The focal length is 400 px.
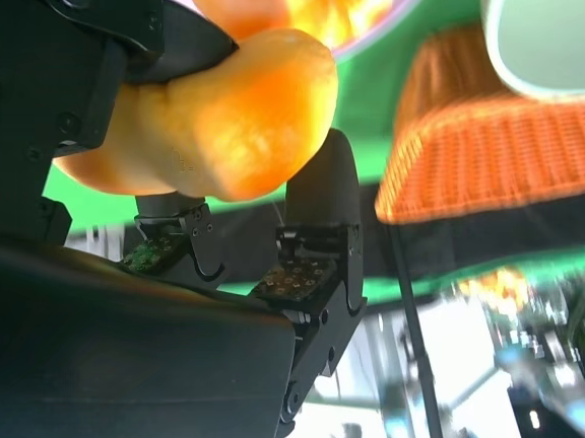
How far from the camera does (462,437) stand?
1.397m

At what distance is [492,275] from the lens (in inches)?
35.95

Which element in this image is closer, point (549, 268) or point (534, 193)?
point (534, 193)

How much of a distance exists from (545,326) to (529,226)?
13.43 inches

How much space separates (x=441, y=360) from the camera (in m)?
1.706

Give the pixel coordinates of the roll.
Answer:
(224,120)

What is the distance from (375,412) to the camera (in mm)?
1266

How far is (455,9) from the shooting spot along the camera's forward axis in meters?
0.245

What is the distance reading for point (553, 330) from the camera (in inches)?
39.91

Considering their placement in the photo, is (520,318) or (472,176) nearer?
(472,176)

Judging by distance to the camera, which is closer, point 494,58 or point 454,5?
point 494,58

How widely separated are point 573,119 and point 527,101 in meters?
0.212

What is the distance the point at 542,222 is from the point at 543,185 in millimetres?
587

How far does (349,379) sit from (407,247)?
0.983m

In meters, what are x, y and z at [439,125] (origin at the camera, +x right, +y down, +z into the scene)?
(0.091, -0.059, 0.244)

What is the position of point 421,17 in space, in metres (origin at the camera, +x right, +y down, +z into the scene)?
(0.082, -0.128, 0.247)

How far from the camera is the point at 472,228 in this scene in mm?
867

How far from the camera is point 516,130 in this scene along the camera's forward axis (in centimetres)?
37.7
